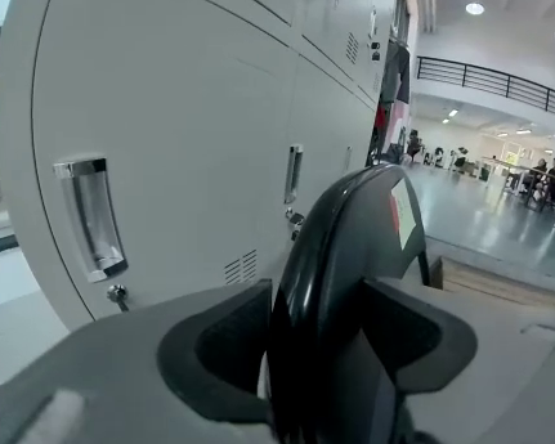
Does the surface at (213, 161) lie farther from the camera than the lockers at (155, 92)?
yes
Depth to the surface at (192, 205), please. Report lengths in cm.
19.8
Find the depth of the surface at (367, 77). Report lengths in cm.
43.2
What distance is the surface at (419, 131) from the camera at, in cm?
505.1
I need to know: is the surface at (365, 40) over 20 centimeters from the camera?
yes
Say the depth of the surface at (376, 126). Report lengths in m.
1.059
